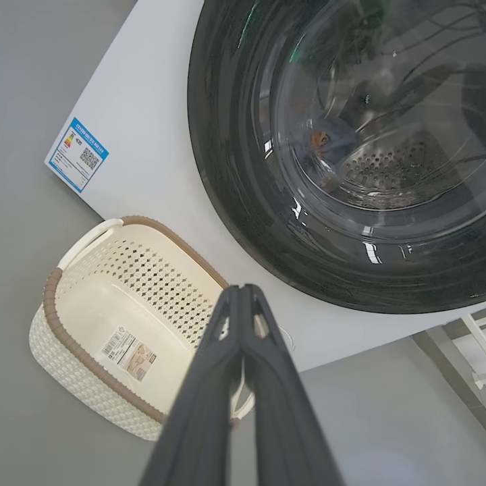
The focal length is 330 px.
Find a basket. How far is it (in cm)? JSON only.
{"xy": [133, 287], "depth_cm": 53.0}
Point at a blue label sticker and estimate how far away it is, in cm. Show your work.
Location: (79, 156)
Endpoints: (59, 141), (97, 169)
Size in the image = √((97 - 59)² + (169 - 141)²) = 47 px
Actual size ≈ 6.8 cm
Depth = focal length · actual size / size in the image = 330 · 6.8 / 47 = 47.7 cm
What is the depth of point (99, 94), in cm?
42.2
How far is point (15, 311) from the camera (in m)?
0.407
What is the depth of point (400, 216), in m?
0.422
